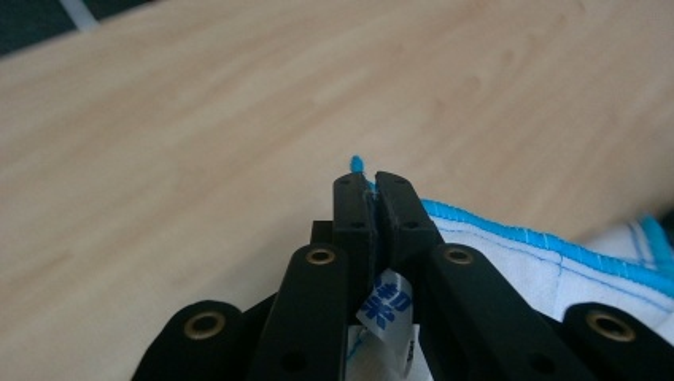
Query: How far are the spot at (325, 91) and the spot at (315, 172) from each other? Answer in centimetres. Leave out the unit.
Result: 7.4
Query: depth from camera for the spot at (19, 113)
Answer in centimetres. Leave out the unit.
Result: 24.2
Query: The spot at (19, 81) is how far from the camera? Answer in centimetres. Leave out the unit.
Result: 25.8
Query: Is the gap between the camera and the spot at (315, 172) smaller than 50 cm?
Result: Yes
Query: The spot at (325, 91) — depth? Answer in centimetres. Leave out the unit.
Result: 25.8
